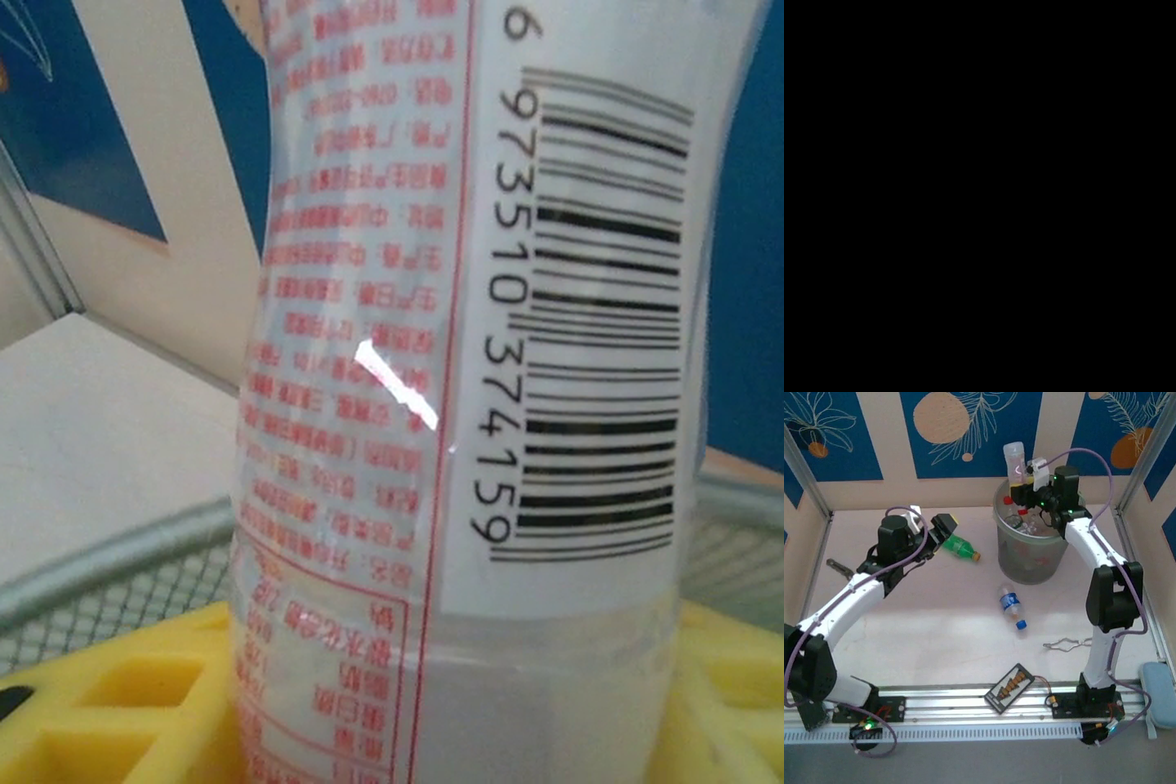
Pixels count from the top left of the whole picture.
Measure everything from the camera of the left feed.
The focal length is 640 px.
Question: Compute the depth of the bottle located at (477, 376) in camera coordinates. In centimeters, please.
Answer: 5.2 centimeters

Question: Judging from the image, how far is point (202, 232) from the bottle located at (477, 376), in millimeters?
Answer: 489 millimeters

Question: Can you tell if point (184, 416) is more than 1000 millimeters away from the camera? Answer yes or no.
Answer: No

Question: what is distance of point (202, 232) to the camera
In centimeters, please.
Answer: 50.1 centimeters

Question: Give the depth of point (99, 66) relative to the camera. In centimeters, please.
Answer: 46.2 centimeters

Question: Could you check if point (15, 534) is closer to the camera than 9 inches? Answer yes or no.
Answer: No

